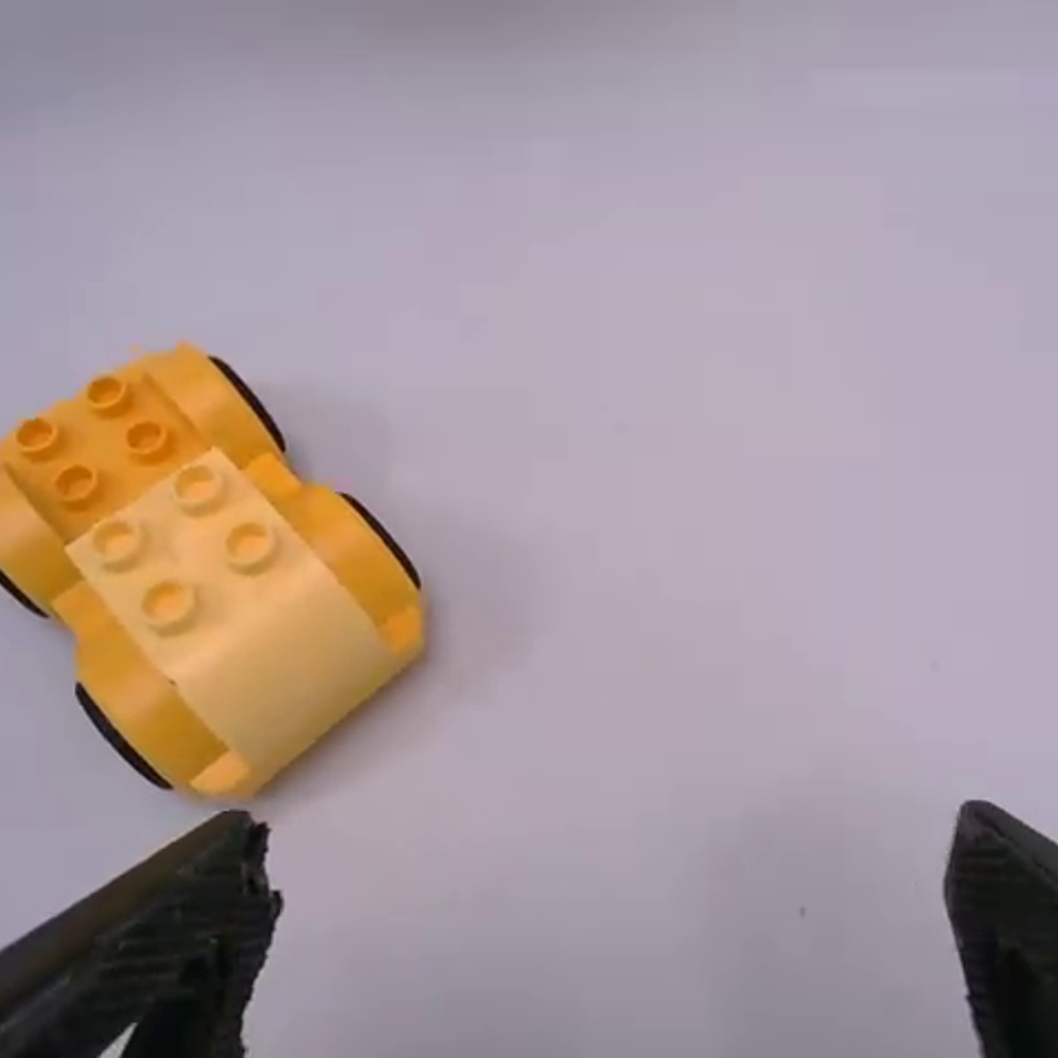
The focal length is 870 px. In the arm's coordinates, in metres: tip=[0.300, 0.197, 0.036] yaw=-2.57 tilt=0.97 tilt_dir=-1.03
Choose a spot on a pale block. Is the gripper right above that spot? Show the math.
Pale block: pixel (236, 598)
Spot straight below the gripper: (588, 926)
Gap right in the image ≈ -0.063 m
Gap up in the image ≈ 0.049 m
Image right, in the arm's axes = (cos(yaw), sin(yaw)) = (cos(-2.57), sin(-2.57)) = (-0.841, -0.541)
Image up, in the arm's axes = (-sin(yaw), cos(yaw)) = (0.541, -0.841)
Move = gap right × image right + gap up × image up = -0.063 × (-0.841, -0.541) + 0.049 × (0.541, -0.841) = (0.079, -0.007) m
New position = tip + move = (0.300, 0.197) + (0.079, -0.007) = (0.379, 0.190) m
Distance to move = √(0.079² + (-0.007)²) = 0.079 m
Lined up (within 0.02 m)? 0.079 ≥ 0.02, so no
